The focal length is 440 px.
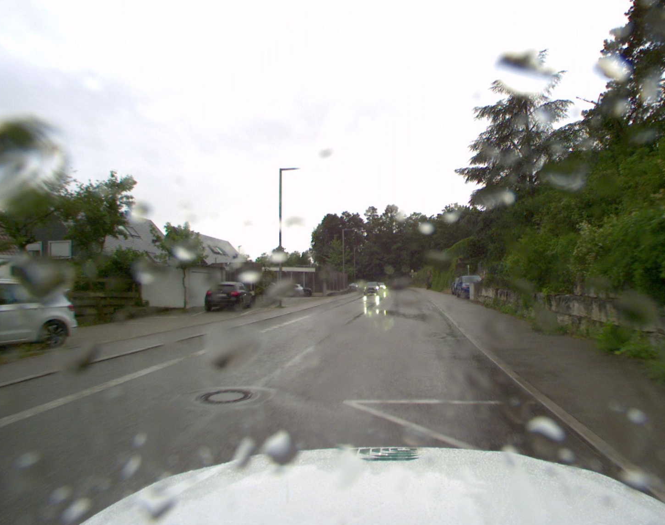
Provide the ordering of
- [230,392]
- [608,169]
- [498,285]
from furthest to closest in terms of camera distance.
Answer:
[498,285], [608,169], [230,392]

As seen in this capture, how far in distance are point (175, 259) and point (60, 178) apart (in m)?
5.83

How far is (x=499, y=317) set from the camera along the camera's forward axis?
16212 millimetres

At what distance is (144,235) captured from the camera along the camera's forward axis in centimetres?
2215

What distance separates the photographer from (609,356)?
7.69 metres

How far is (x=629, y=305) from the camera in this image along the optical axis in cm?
783

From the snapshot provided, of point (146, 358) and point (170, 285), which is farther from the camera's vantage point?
point (170, 285)

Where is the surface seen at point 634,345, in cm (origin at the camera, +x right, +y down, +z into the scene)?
(508, 138, 694)

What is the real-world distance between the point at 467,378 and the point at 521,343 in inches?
152

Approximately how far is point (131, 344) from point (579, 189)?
17.2 m

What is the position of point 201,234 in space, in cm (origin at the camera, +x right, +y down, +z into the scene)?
(-690, -145, 2475)

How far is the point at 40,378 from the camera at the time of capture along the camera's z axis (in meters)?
7.42

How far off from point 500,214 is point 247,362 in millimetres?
20781

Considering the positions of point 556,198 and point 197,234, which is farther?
point 197,234

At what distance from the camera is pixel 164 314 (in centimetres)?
2191

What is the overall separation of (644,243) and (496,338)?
467cm

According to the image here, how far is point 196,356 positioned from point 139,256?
16778 millimetres

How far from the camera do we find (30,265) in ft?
41.8

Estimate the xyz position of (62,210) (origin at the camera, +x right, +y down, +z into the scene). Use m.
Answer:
(-10.90, -2.07, 19.47)

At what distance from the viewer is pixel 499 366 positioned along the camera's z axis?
749 cm

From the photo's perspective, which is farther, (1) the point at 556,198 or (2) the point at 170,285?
(2) the point at 170,285

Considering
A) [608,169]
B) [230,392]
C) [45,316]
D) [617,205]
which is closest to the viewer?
[230,392]

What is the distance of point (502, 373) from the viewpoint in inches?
275
